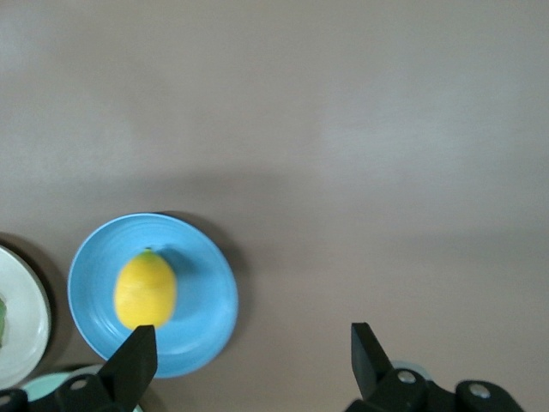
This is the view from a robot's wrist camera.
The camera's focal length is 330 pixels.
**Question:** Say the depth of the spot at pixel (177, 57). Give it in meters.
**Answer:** 0.358 m

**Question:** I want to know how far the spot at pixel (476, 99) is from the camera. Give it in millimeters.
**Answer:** 346 mm

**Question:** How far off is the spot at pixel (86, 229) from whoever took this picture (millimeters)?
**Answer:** 390 mm

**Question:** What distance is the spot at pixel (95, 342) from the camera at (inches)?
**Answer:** 15.2 in

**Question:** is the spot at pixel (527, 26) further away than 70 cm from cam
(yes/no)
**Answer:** no

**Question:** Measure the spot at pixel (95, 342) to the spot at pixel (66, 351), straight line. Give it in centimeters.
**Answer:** 6.2 cm

